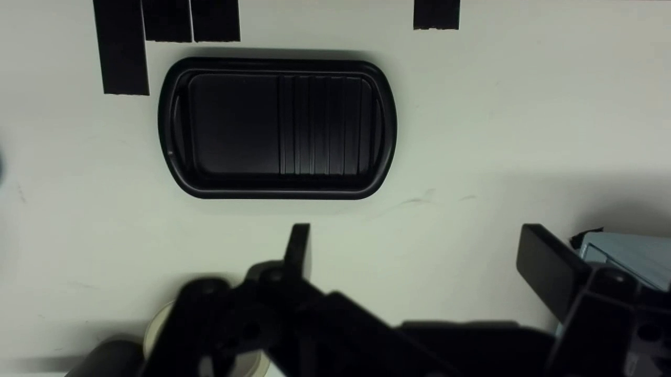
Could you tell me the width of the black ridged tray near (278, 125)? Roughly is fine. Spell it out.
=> Fifteen centimetres
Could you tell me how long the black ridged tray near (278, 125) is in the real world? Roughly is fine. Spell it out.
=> Twenty-six centimetres
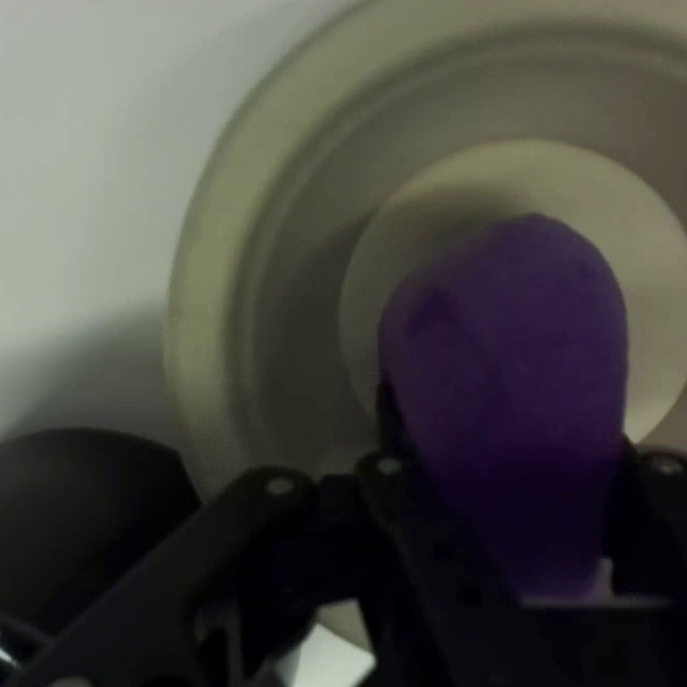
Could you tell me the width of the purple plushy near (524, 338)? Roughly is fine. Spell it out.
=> Four centimetres
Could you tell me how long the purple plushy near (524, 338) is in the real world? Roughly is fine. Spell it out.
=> Six centimetres
